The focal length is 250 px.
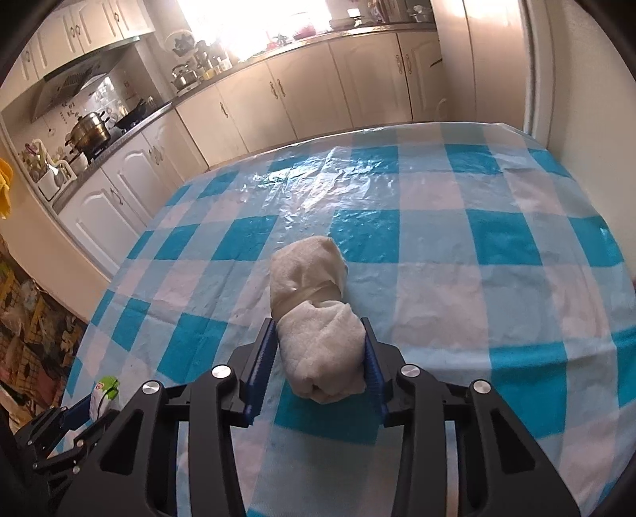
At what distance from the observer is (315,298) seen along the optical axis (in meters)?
0.116

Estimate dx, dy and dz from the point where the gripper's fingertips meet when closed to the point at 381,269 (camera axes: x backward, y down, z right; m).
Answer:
(-0.031, -0.033, 0.040)

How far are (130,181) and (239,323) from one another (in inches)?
62.35

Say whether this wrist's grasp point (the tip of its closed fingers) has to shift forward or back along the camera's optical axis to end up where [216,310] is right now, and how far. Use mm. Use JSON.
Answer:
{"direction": "forward", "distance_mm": 47}

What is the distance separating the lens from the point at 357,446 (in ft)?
0.313

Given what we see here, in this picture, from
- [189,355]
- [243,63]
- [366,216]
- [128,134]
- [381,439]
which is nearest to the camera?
[381,439]

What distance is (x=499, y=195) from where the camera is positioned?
170 mm

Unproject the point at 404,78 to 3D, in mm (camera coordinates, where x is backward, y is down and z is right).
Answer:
(-1118, -1140, 517)

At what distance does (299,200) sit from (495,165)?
0.697 ft

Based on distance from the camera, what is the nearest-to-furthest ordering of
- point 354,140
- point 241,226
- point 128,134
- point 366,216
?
1. point 366,216
2. point 241,226
3. point 354,140
4. point 128,134

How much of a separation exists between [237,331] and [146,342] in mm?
106

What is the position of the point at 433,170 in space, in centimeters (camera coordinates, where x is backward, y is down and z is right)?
(-21.3, -9.3, 11.3)

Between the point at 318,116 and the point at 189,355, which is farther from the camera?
the point at 318,116

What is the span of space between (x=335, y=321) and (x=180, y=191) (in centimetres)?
40.7

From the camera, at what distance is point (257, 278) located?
18.6 cm

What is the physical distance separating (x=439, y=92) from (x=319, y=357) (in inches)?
66.96

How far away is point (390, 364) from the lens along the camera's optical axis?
0.262 feet

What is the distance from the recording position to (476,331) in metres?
0.114

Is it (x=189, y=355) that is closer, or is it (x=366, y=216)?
(x=189, y=355)

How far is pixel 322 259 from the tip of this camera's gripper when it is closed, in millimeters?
39

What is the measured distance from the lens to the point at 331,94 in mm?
1300

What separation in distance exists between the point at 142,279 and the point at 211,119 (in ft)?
5.836

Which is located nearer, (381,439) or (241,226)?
(381,439)

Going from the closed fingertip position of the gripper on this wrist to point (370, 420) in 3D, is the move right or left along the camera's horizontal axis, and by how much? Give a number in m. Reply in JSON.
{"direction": "right", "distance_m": 0.024}

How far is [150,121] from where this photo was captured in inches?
46.77

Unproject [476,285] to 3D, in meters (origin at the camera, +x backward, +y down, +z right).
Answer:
(-0.131, 0.014, 0.098)

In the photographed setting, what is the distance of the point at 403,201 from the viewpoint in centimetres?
19.7
